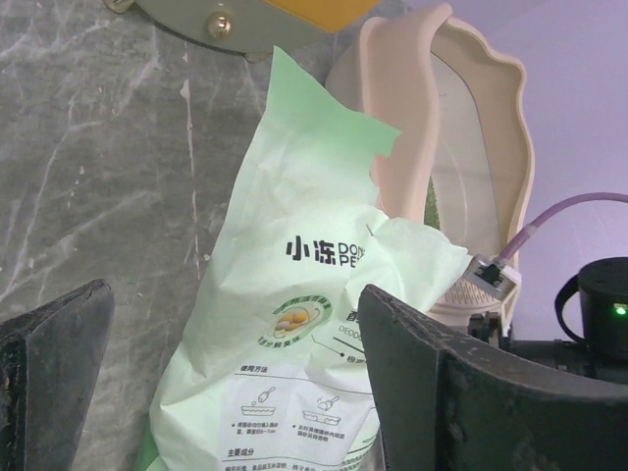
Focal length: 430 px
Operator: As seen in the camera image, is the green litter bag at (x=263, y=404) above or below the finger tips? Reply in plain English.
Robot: The green litter bag at (x=263, y=404) appears below the finger tips in the camera image.
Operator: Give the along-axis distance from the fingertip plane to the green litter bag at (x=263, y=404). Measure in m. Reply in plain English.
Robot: The green litter bag: 0.005 m.
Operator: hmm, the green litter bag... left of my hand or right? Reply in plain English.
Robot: I'd say right.
